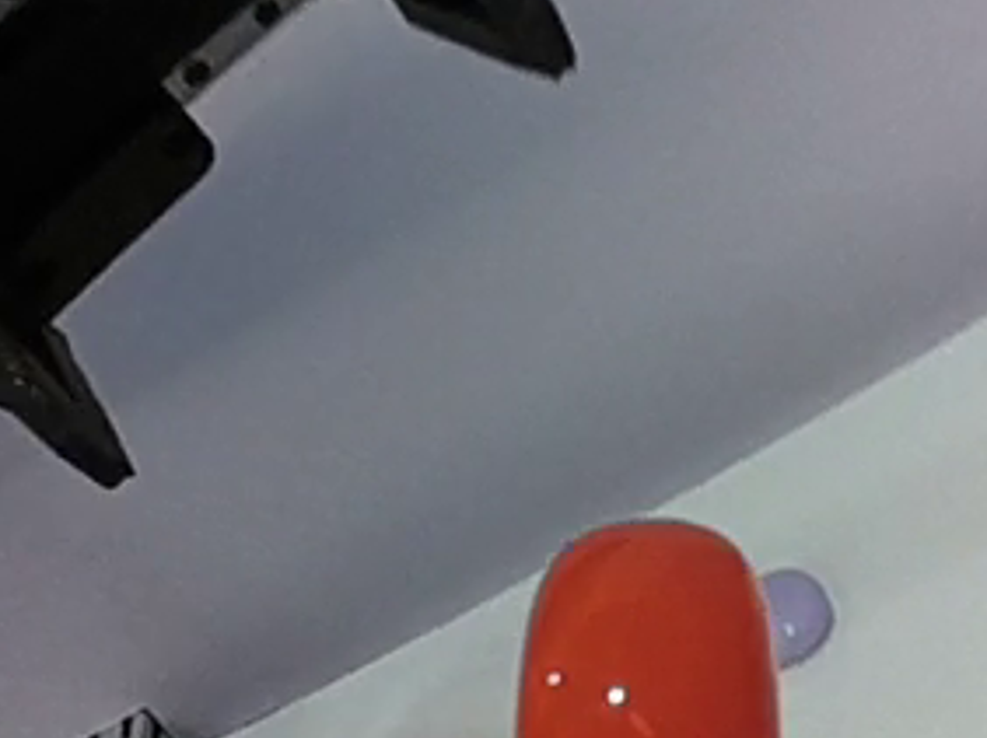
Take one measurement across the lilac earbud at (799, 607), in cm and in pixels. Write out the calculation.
True size ≈ 4.1 cm
Edge pixels: (792, 567), (809, 657)
Apparent size = √((809 − 792)² + (657 − 567)²) = 92 px
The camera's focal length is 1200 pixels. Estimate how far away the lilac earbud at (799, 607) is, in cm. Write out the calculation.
Distance from the camera = focal length × true size / apparent size = 1200 × 4.1 / 92 = 53.5 cm
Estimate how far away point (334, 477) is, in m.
0.659
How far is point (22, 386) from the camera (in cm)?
15.6
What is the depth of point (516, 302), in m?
0.646
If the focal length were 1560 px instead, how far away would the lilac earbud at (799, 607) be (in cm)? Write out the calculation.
Distance from the camera = focal length × true size / apparent size = 1560 × 4.1 / 92 = 69.5 cm
